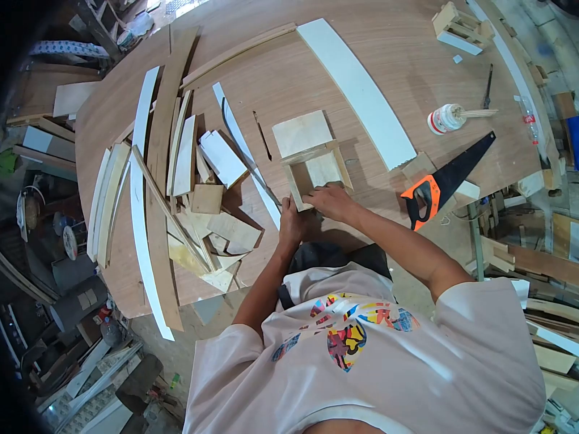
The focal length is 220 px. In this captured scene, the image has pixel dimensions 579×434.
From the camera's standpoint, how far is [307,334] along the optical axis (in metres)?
0.306

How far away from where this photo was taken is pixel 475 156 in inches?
21.94

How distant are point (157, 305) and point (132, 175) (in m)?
0.524

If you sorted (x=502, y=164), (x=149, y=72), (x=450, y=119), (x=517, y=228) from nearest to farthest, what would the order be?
(x=450, y=119) → (x=502, y=164) → (x=149, y=72) → (x=517, y=228)

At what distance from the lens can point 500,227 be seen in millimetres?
1259

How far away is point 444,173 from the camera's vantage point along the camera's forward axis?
1.859 feet

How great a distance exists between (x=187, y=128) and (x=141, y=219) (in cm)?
37.7

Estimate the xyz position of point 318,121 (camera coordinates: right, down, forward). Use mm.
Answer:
(75, -279, 601)

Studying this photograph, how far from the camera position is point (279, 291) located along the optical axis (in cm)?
45.1

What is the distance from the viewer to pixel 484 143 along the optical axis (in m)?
0.550

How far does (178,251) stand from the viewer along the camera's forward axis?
2.371ft

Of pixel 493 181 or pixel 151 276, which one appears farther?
pixel 151 276

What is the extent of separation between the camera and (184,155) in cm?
63.2

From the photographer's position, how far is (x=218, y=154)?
2.095ft

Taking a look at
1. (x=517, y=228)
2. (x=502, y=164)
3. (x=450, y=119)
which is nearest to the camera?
(x=450, y=119)

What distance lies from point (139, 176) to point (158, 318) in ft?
1.944

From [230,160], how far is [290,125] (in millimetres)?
201

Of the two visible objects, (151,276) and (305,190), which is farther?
(151,276)

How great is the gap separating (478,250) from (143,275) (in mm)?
2118

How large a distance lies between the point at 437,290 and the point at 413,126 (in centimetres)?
53.9

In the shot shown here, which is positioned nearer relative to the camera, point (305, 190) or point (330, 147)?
point (330, 147)

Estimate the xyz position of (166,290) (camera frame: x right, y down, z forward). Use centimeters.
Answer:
(-49.4, 27.8, 74.4)

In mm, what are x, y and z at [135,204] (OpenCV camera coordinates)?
(-604, -52, 714)
